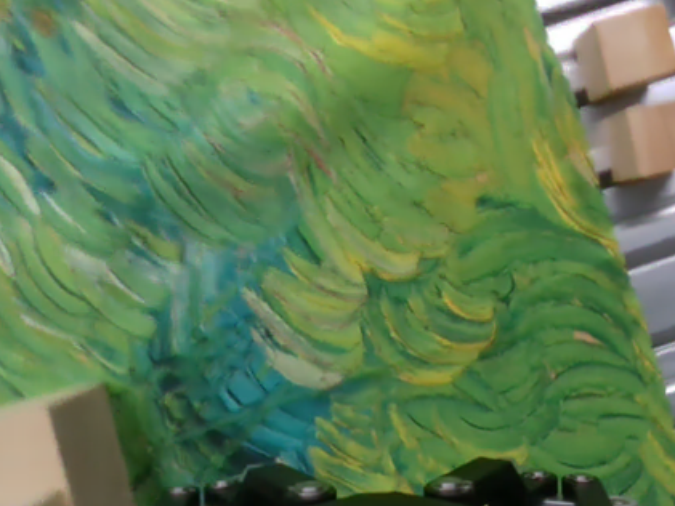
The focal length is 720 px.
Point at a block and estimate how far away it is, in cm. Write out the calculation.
Pixel: (624, 50)
Endpoints: (579, 66), (671, 37)
Apparent span = √((671 − 579)² + (66 − 37)²) = 96 px
Physical span ≈ 3.8 cm
Depth = focal length × physical span / apparent span = 720 × 3.8 / 96 = 28.5 cm
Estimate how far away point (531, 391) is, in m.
0.31
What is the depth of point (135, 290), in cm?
29.4
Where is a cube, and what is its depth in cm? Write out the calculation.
Pixel: (653, 132)
Endpoints: (648, 107), (660, 174)
Apparent span = √((660 − 648)² + (174 − 107)²) = 68 px
Physical span ≈ 2.8 cm
Depth = focal length × physical span / apparent span = 720 × 2.8 / 68 = 29.6 cm
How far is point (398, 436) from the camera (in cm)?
30.3
